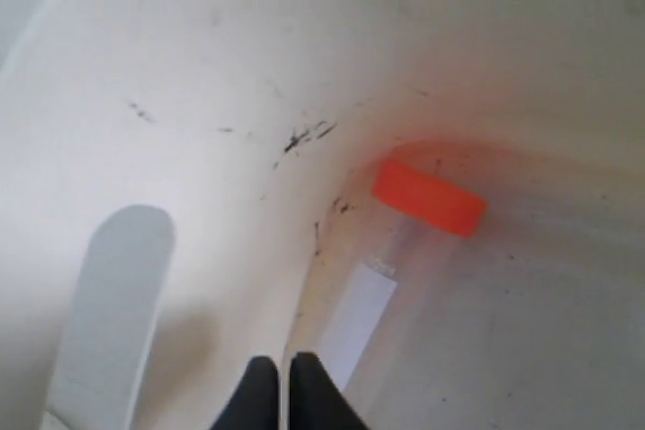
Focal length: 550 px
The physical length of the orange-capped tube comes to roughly 37mm.
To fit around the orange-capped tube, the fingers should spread 16mm.
